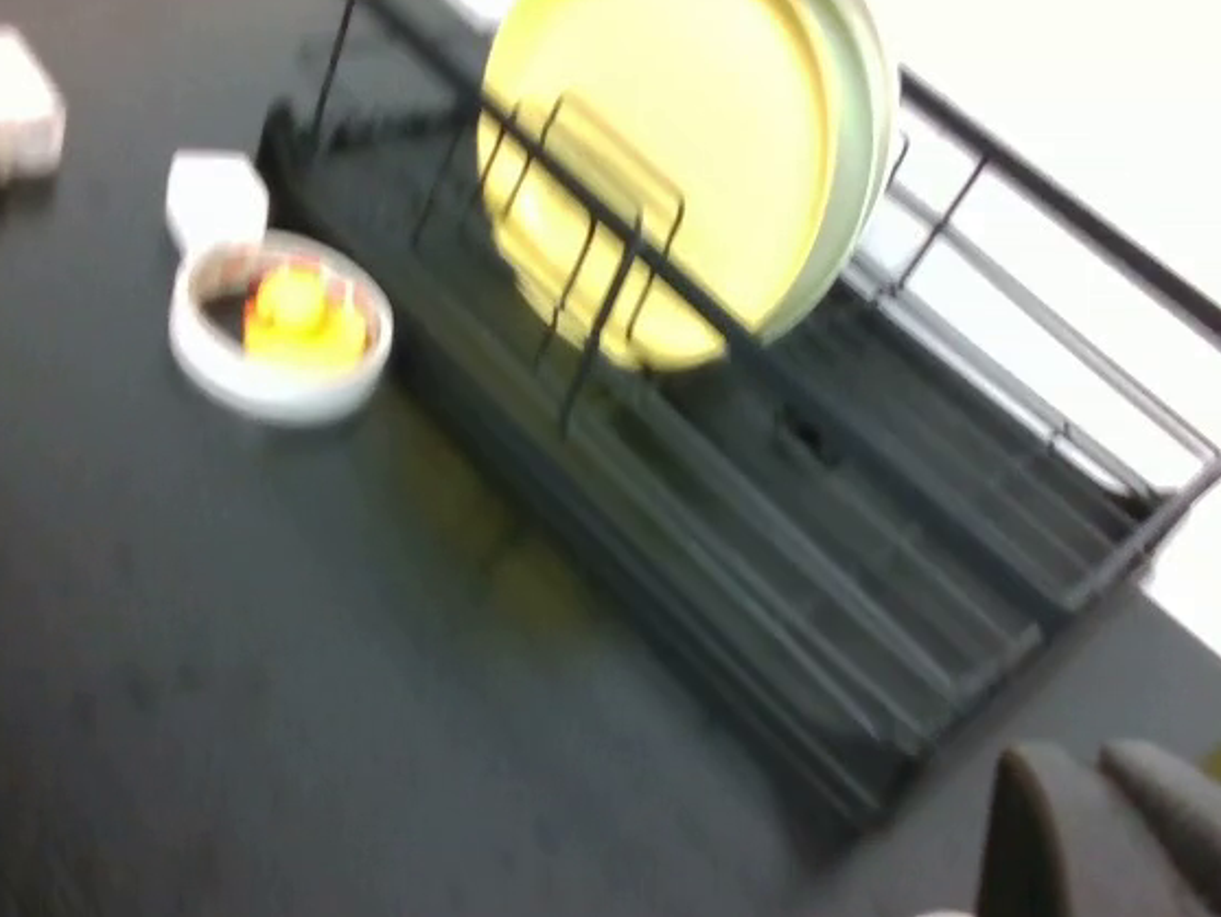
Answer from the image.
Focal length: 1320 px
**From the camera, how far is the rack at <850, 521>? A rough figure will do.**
Approximately 61 cm.

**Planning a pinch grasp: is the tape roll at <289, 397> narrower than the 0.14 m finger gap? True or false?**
true

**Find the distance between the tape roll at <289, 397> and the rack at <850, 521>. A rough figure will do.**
roughly 26 cm

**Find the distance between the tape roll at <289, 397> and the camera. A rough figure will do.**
About 54 cm from the camera.

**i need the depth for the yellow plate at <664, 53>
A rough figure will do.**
It's about 60 cm away.

